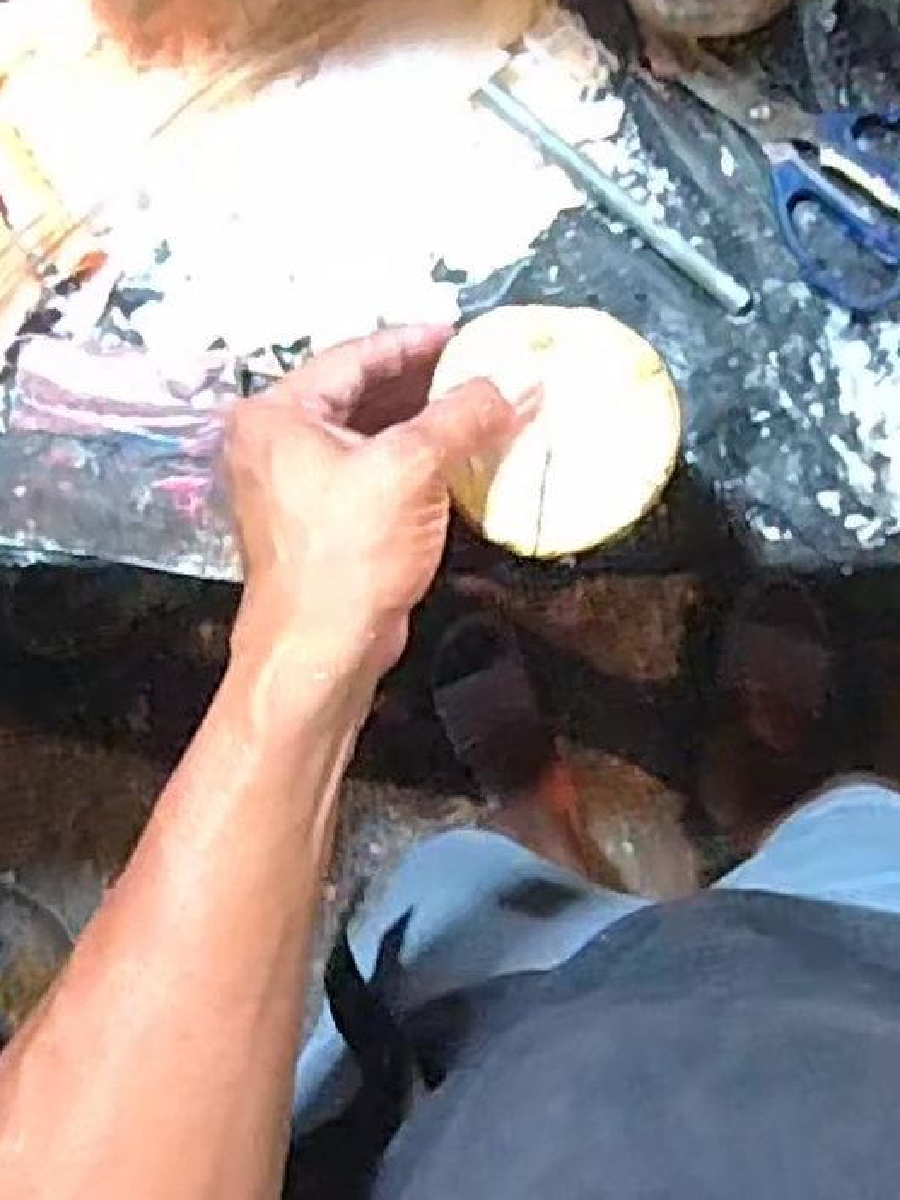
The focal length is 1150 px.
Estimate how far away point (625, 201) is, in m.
0.533
